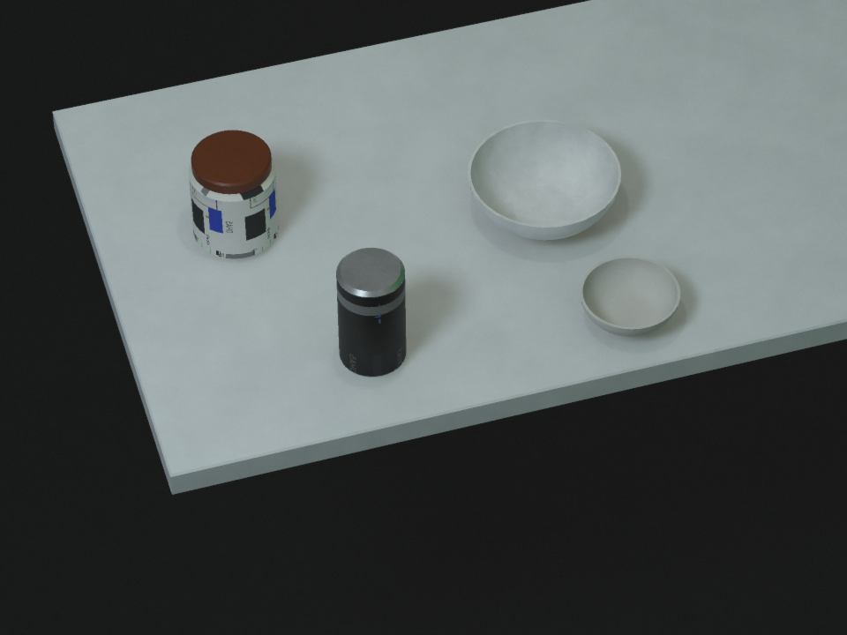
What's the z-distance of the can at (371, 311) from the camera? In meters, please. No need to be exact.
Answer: Approximately 3.1 metres.
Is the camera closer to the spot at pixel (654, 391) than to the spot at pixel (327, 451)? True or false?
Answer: False.
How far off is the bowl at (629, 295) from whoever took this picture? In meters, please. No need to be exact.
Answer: Approximately 3.3 metres.
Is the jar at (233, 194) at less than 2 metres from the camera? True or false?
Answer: False.
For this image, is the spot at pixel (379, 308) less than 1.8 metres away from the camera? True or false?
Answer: False.
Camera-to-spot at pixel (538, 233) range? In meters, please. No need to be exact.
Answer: Approximately 3.3 metres.
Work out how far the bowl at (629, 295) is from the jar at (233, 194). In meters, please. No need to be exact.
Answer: Approximately 0.4 metres.
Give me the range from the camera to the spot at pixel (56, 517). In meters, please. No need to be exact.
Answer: Approximately 4.0 metres.
